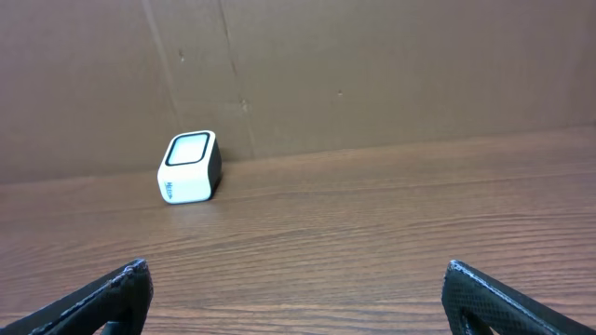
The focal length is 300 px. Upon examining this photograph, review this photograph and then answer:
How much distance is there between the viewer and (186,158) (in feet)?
1.74

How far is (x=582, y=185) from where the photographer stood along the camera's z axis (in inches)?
16.07

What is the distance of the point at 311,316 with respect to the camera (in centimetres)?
29.0

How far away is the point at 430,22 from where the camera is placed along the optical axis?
1.690ft

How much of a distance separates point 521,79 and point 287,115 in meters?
0.43

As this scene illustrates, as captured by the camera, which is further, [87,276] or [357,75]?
[357,75]

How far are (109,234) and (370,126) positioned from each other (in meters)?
0.50

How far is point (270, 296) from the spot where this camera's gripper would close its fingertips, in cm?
25.0

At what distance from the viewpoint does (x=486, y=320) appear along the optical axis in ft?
0.24

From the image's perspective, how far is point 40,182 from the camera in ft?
2.38

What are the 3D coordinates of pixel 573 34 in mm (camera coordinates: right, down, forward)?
(467, -221, 504)

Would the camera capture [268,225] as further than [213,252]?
Yes

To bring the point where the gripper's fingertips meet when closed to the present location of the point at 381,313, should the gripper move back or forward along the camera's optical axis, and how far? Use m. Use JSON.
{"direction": "forward", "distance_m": 0.189}

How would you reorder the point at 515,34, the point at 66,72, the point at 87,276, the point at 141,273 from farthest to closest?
the point at 66,72 → the point at 515,34 → the point at 87,276 → the point at 141,273

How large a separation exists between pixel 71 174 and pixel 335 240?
2.339 feet

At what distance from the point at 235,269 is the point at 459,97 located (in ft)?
1.65

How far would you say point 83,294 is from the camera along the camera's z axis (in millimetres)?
70

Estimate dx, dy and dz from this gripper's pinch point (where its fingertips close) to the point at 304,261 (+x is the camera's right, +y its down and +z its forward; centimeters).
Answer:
(1.2, 7.9, 26.4)

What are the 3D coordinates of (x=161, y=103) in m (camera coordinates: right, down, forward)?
(-0.282, -0.132, 0.635)

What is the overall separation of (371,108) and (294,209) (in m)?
0.27

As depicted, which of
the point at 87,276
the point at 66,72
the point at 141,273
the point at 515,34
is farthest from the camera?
the point at 66,72

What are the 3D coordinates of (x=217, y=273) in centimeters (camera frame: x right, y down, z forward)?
(-9.4, 12.9, 36.3)

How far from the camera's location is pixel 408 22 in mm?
518

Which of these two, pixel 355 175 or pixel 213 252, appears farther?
pixel 355 175

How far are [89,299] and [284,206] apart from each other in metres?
0.41

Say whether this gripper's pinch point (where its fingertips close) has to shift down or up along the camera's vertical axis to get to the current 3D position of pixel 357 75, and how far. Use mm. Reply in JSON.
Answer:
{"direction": "up", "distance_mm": 205}

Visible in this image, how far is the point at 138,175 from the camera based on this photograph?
26.59 inches
